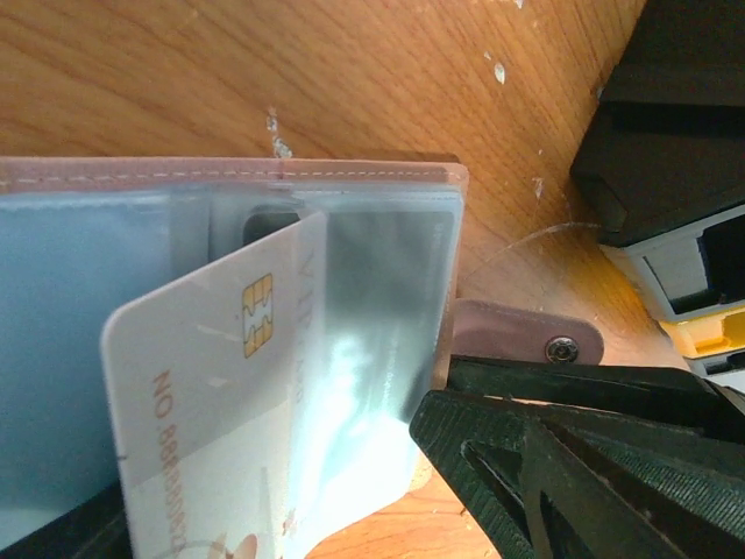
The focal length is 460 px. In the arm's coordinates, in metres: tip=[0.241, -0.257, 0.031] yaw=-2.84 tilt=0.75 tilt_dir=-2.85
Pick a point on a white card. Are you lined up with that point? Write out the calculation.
White card: pixel (203, 354)
Where the gripper would land, going straight down: (324, 407)
Offset right in the image ~ -0.030 m
Offset up in the image ~ 0.035 m
Image right, in the arm's axes = (cos(yaw), sin(yaw)) = (cos(-2.84), sin(-2.84)) = (-0.955, -0.297)
Image up, in the arm's axes = (-sin(yaw), cos(yaw)) = (0.297, -0.955)
Move = offset right * image right + offset up * image up = -0.030 * (-0.955, -0.297) + 0.035 * (0.297, -0.955) = (0.039, -0.025) m
New position = tip + move = (0.241, -0.257) + (0.039, -0.025) = (0.280, -0.282) m
Length of the move = sqrt(0.039**2 + (-0.025)**2) = 0.046 m
Lined up (within 0.02 m)? 0.046 >= 0.02, so no
